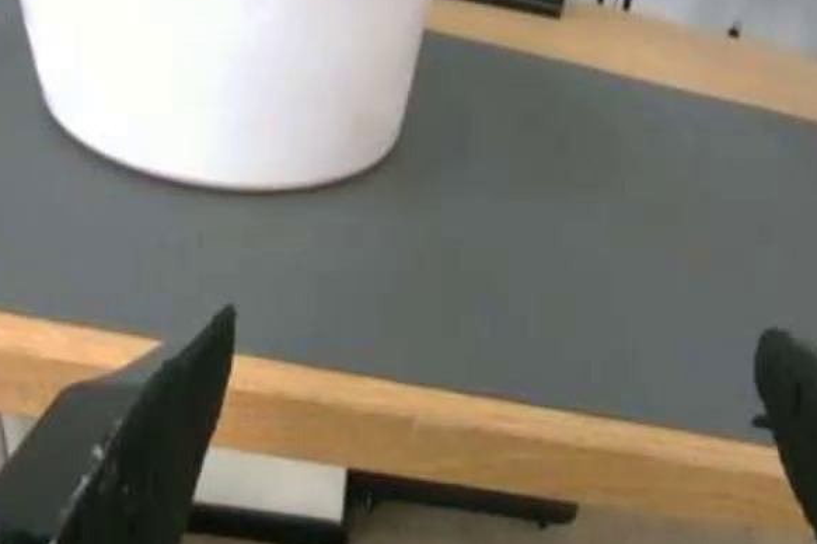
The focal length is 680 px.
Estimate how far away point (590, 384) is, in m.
0.277
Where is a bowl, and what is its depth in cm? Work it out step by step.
Location: (217, 56)
Opposite edges: (23, 18), (426, 18)
Span in the image = 426 − 23 = 403 px
True span ≈ 18.1 cm
Distance = focal length × true span ÷ span in the image = 680 × 18.1 ÷ 403 = 30.5 cm
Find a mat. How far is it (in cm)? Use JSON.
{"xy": [554, 225], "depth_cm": 36.9}
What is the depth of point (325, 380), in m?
0.250
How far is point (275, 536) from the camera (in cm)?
118.0
